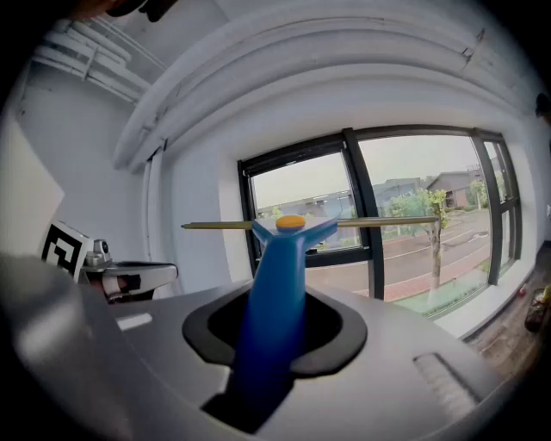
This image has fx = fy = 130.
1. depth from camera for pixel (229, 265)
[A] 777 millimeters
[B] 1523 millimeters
A
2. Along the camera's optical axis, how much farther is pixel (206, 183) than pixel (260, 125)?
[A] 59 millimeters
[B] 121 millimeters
B
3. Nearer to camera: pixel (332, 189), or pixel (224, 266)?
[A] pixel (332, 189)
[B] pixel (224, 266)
B
